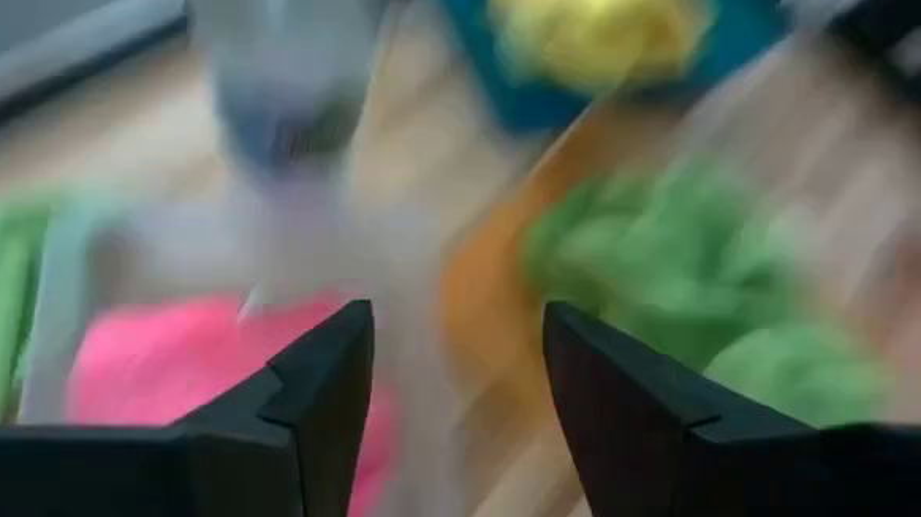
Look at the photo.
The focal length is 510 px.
(1) Pulling the lime green microfiber towel at pixel (655, 250) toward the side edge of the photo it's closest to: left or right?
Solution: Right
(2) Looking at this photo directly, which side of the picture is the lime green microfiber towel at pixel (655, 250) on, right or left?
Solution: Right
(3) Does moving the cloth at pixel (170, 353) to the image centre require decreasing its x-coordinate?
Solution: No
